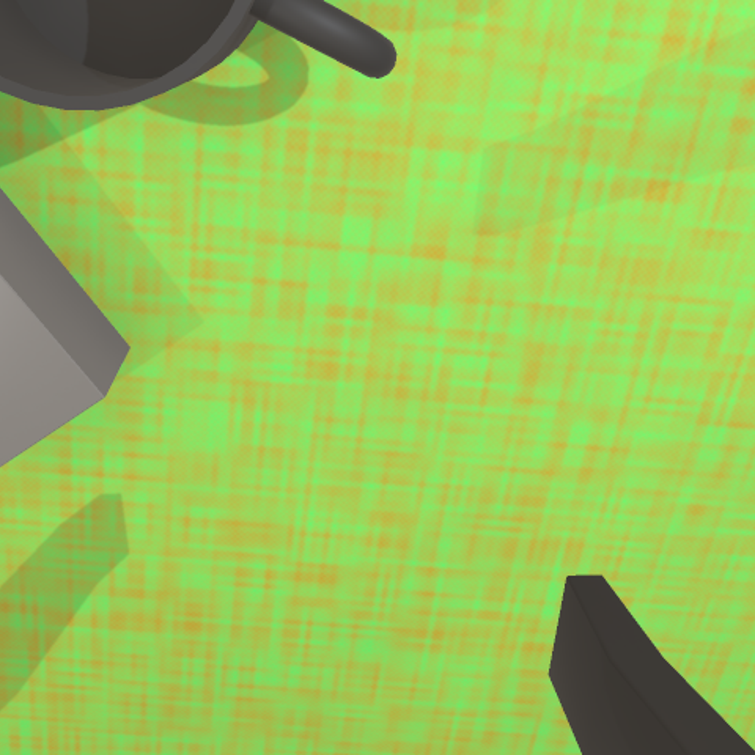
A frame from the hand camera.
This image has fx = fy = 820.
Relative to the gripper, how far over to the left or right is the point at (554, 85)?
=> right by 9.0 cm
For alignment with the point at (233, 466), would you move the gripper left or right?
=> left
Give me the side offset to the point at (513, 343), measured from the fingertips.
=> right by 8.6 cm
How far does the TCP still need to travel forward to reach the level of the point at (513, 343)?
=> 15.5 cm
I want to point straight at the point at (554, 85). In my camera view, up or down?
=> up
Distance the end effector must still advance to draw level with the point at (554, 85)?
=> 15.9 cm
